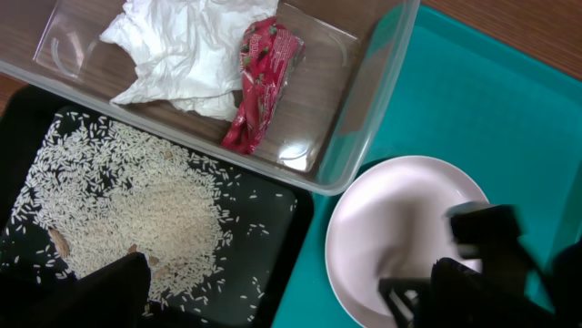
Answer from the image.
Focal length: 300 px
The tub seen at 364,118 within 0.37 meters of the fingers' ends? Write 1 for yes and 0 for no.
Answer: 1
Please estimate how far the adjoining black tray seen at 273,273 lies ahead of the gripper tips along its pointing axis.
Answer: 0.151 meters
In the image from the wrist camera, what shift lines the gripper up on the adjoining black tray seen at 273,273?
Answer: 0.019 meters to the left and 0.160 meters down
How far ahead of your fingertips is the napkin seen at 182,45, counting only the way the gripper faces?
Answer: 0.207 meters
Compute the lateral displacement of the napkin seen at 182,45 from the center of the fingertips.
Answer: 0.096 meters to the left
